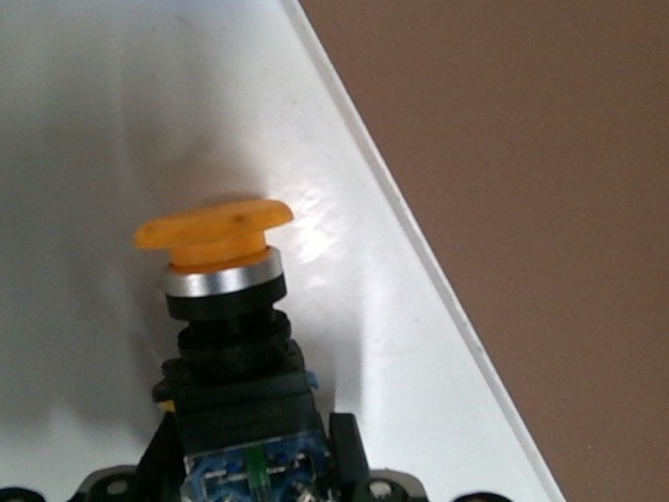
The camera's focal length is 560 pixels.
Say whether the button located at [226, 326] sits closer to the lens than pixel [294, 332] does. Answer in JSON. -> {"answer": true}
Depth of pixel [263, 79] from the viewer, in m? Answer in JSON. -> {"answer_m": 0.165}
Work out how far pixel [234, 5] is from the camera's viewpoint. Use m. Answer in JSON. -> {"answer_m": 0.160}
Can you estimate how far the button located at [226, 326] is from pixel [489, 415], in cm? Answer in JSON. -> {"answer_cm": 10.7}
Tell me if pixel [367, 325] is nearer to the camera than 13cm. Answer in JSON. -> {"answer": false}
